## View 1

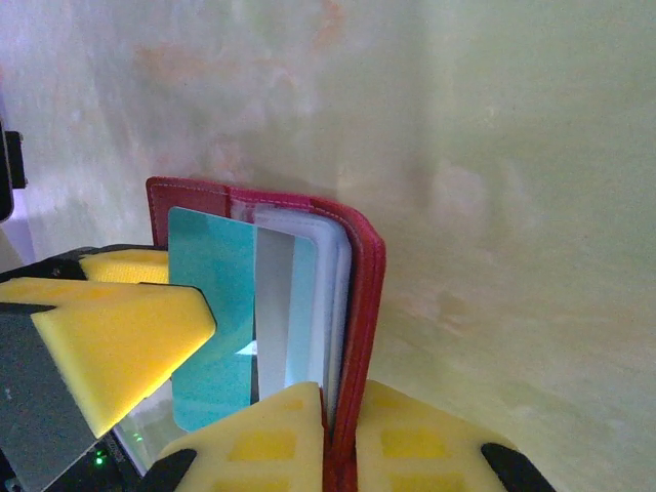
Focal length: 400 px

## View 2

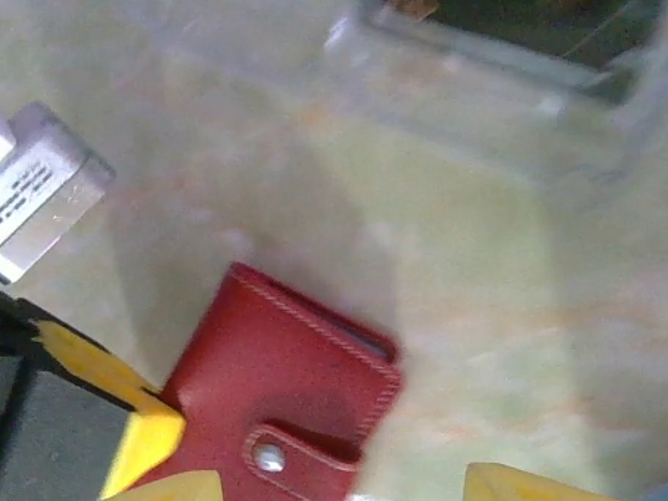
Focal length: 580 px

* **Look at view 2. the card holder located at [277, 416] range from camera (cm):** 20.7
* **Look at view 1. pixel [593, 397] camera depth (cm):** 7.3
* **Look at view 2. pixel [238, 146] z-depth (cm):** 23.7
